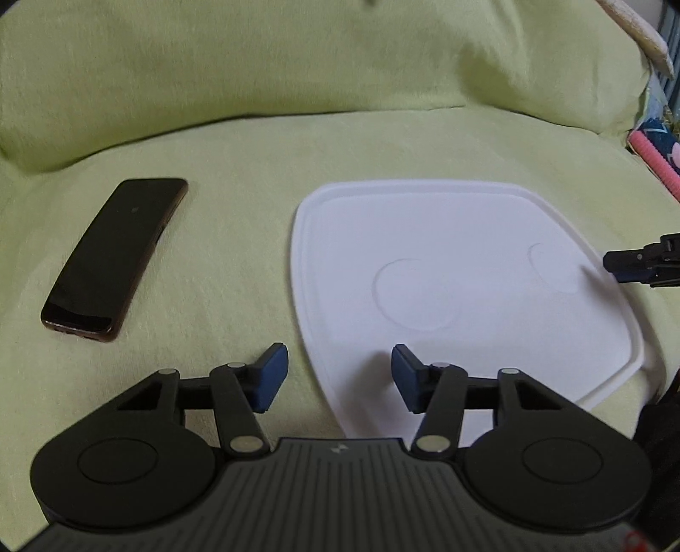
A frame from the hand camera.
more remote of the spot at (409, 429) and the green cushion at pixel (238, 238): green cushion at pixel (238, 238)
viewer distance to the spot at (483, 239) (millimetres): 236
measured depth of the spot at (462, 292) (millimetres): 197
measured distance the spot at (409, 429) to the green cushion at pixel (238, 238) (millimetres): 164
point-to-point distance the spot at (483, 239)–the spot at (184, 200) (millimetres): 245
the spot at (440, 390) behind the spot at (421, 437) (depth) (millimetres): 22
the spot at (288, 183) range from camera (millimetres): 262
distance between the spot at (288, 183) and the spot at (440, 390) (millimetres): 225
